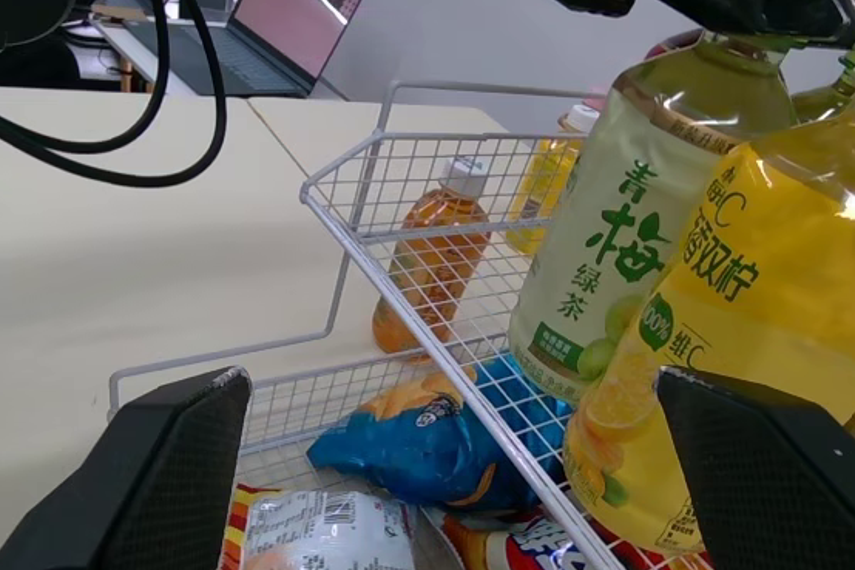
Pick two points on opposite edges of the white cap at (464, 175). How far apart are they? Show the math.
Physical size ≈ 2.7 cm
Opposite edges: (445, 169), (484, 183)
Size in pixels = √((484 − 445)² + (183 − 169)²) = 41 px
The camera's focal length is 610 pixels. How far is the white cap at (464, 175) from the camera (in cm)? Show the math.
Distance = focal length × physical size ÷ size in pixels = 610 × 2.7 ÷ 41 = 40.2 cm
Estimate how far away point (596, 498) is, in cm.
20.8
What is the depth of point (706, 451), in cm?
8.8
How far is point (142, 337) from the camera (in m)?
0.42
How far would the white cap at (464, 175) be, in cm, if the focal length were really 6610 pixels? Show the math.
Distance = focal length × physical size ÷ size in pixels = 6610 × 2.7 ÷ 41 = 435.3 cm
